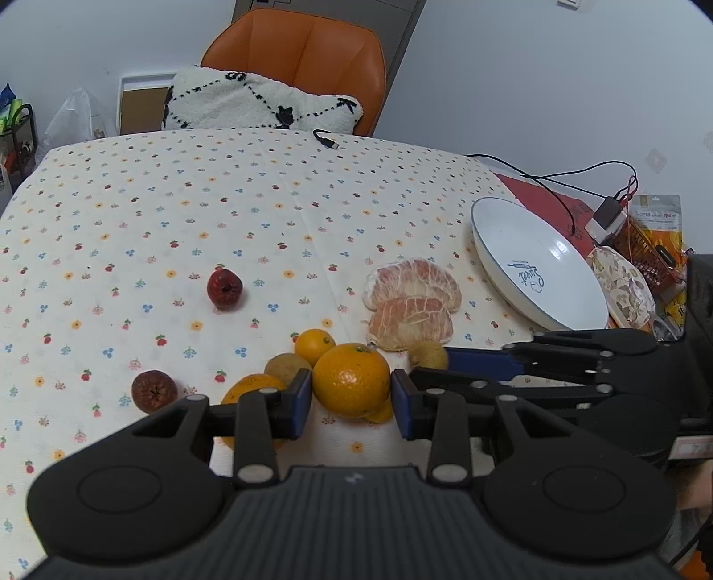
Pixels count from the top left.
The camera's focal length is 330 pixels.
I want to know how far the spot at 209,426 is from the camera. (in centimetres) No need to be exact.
Its depth is about 9 cm.
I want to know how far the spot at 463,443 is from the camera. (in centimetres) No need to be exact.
Its depth is about 7 cm.
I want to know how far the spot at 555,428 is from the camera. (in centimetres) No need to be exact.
Its depth is about 7 cm.
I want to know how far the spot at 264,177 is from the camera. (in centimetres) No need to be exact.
Its depth is about 33 cm.
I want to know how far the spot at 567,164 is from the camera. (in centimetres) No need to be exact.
Its depth is about 81 cm.
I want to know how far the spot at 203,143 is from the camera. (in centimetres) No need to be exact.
Its depth is about 34 cm.
